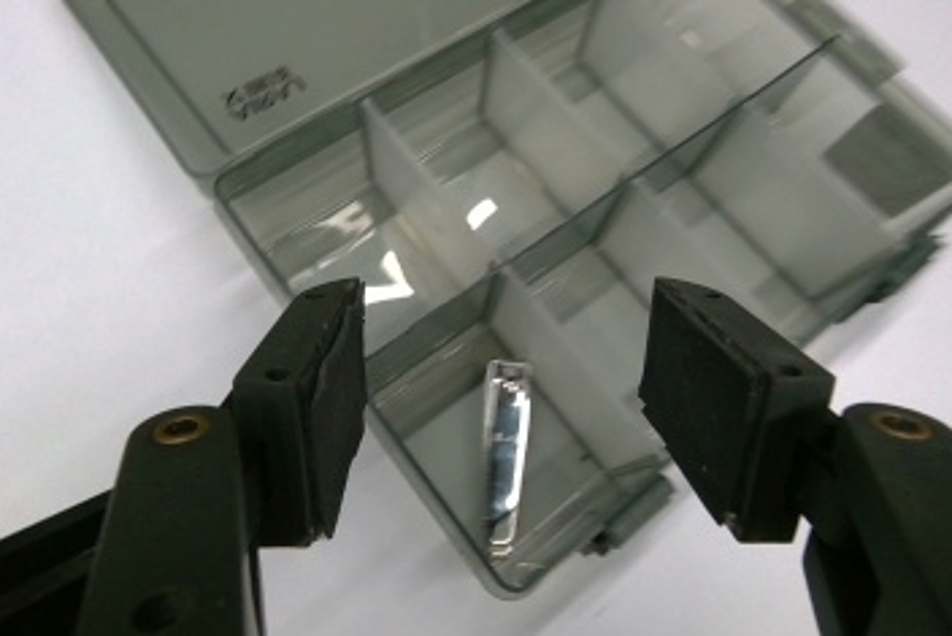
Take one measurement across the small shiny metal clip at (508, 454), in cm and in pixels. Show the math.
Physical size ≈ 5.5 cm
Edge pixels: (508, 361), (508, 553)
Size in the image = 553 − 361 = 192 px
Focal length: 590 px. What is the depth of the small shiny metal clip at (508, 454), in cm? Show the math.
Depth = focal length × physical size / size in the image = 590 × 5.5 / 192 = 16.9 cm
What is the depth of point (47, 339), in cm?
17.5
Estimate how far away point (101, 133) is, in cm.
20.0
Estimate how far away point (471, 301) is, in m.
0.159
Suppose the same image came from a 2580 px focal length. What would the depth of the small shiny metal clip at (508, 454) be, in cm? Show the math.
Depth = focal length × physical size / size in the image = 2580 × 5.5 / 192 = 73.9 cm
